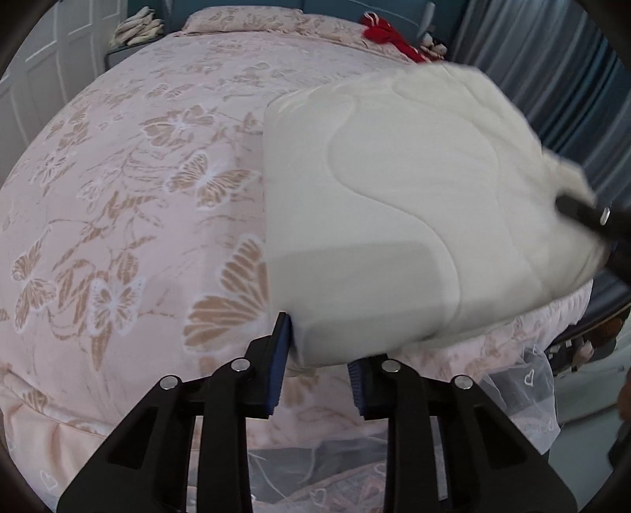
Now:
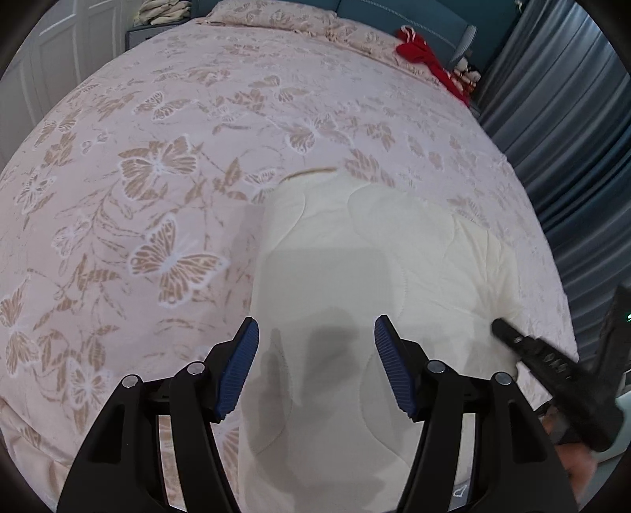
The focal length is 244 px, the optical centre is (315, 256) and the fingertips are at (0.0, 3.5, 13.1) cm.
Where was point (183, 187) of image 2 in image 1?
[208, 133]
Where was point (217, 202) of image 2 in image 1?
[241, 138]
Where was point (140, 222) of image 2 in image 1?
[172, 159]
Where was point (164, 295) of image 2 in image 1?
[202, 202]
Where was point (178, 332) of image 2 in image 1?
[220, 226]
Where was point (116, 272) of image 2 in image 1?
[151, 196]
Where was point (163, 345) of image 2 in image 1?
[204, 240]
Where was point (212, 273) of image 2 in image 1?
[246, 181]
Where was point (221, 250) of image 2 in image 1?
[252, 166]
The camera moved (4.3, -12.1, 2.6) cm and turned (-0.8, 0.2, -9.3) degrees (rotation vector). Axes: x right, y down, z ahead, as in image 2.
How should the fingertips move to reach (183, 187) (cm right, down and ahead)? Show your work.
Same point in image 1: (208, 133)
Lens distortion: too large to triangulate
Estimated depth ≈ 27.7 cm
Right of the camera ≈ -17.4 cm
Down from the camera ≈ -9.0 cm
From the fingertips = (right, down, depth) − fingertips = (-17.4, -9.0, 27.7) − (0.0, 3.5, 13.1) = (-17.4, -12.5, 14.6) cm
Between the fingers? no
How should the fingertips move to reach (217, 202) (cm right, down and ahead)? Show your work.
Same point in image 1: (241, 138)
Lens distortion: too large to triangulate
Estimated depth ≈ 28.1 cm
Right of the camera ≈ -12.2 cm
Down from the camera ≈ -6.7 cm
From the fingertips = (right, down, depth) − fingertips = (-12.2, -6.7, 28.1) − (0.0, 3.5, 13.1) = (-12.2, -10.2, 15.0) cm
Between the fingers? no
